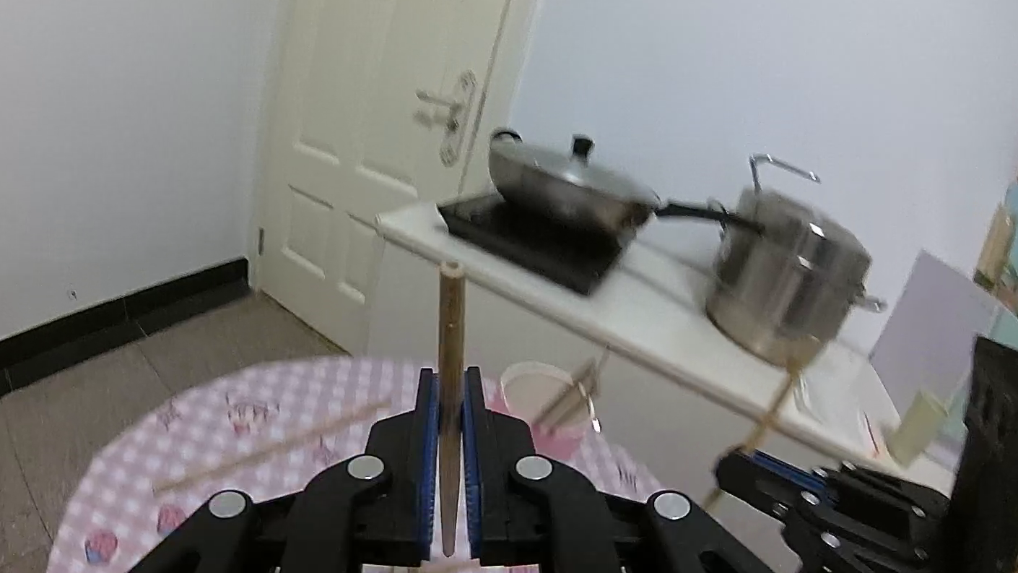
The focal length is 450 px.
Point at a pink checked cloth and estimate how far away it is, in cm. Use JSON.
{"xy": [107, 509], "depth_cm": 23.0}
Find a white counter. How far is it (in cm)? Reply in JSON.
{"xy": [649, 300], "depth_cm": 67.7}
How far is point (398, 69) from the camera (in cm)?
117.8
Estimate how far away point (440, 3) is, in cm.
105.6
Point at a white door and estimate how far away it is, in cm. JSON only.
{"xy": [403, 63], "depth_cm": 116.6}
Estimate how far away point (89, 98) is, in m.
0.945
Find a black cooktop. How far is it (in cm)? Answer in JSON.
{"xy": [533, 247], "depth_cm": 64.7}
